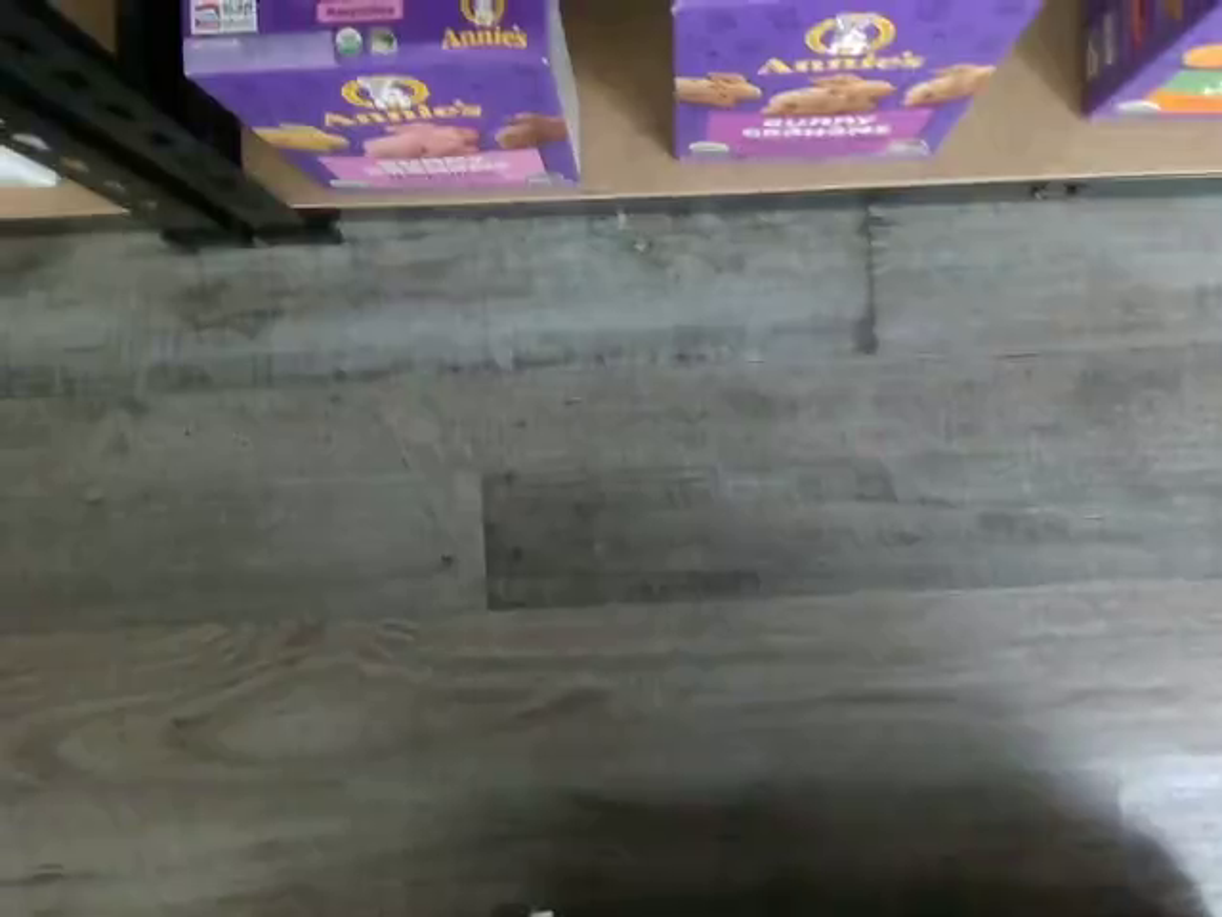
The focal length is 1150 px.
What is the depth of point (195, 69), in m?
0.432
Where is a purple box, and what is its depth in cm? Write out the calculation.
Position in the image: (778, 77)
Edge pixels: (676, 80), (988, 80)
Size in pixels = 988 − 676 = 312 px
Physical size ≈ 13.6 cm
Distance = focal length × physical size ÷ size in pixels = 1150 × 13.6 ÷ 312 = 50.1 cm
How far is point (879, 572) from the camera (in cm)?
68.4
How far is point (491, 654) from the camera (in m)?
0.694
